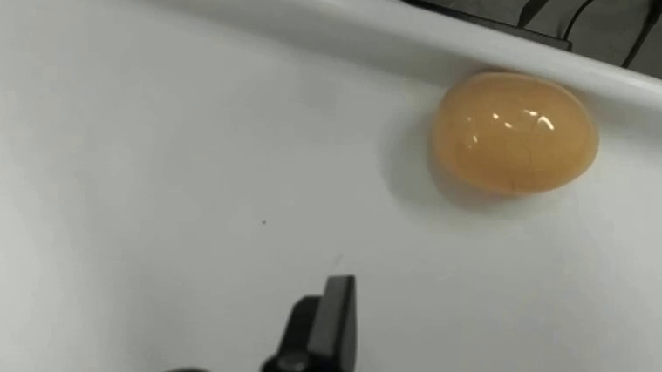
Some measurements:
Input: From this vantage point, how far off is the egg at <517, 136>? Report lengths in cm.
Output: 23.8 cm
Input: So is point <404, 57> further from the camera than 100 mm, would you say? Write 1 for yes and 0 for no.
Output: 1
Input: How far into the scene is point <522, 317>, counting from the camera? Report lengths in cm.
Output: 27.4 cm
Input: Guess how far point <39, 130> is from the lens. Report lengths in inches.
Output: 10.7 in
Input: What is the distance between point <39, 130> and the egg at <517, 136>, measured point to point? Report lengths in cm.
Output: 18.9 cm
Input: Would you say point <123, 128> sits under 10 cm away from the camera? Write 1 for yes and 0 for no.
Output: 0
